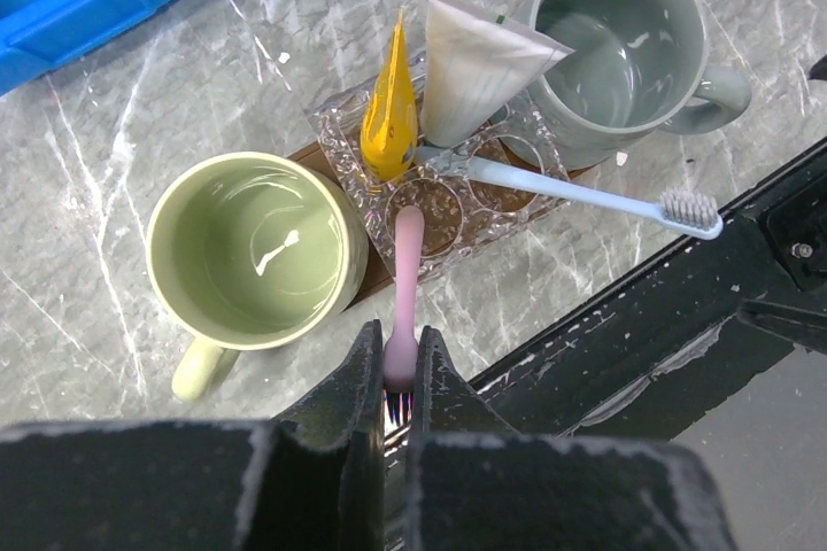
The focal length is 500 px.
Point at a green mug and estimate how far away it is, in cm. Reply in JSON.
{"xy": [256, 234], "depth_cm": 30.4}
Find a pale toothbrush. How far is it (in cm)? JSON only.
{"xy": [686, 211], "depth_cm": 18.0}
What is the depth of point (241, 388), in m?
0.341
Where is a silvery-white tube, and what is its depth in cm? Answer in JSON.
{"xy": [489, 54], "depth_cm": 17.7}
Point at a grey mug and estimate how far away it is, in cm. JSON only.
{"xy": [615, 92], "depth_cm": 31.5}
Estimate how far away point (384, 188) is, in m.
0.235
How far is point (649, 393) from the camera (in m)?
0.365
